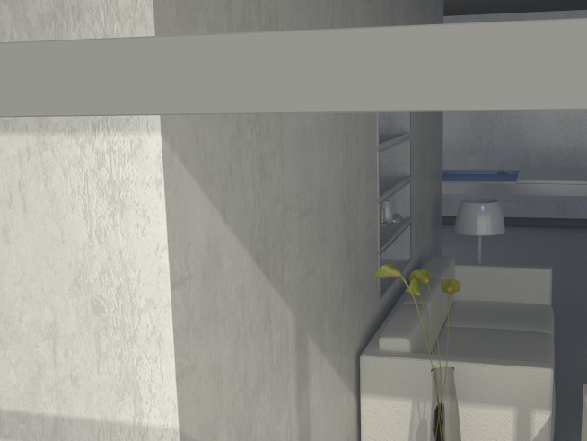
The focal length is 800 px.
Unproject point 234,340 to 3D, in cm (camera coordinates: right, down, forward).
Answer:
(-15, 32, 210)

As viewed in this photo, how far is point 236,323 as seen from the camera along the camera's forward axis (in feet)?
6.94

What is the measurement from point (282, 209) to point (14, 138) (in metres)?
0.89

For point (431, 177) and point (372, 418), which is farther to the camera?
point (431, 177)

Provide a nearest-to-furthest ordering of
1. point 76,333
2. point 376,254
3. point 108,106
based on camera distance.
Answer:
point 108,106 → point 76,333 → point 376,254

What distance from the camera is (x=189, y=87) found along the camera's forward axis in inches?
20.1

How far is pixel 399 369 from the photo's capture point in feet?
11.0

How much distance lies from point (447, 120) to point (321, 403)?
7.12 metres

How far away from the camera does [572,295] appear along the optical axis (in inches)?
252

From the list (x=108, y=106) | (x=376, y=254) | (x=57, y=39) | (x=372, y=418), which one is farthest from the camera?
(x=376, y=254)

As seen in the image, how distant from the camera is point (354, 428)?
3.46 m

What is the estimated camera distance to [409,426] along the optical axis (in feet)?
11.1

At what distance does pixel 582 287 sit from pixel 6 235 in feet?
18.8

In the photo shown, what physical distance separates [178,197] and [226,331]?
0.45 m

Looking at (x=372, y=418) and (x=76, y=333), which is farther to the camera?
(x=372, y=418)

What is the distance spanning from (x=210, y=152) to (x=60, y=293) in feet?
1.56

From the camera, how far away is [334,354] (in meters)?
3.10

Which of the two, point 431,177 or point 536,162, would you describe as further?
point 536,162

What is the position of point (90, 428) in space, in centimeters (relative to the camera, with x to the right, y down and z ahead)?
(-47, 49, 187)

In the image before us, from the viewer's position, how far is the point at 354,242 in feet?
11.1

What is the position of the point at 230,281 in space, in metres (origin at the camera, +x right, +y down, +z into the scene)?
(-0.16, 0.16, 2.07)

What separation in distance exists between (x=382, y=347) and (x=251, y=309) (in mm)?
1370

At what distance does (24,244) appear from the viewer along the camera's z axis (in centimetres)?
184
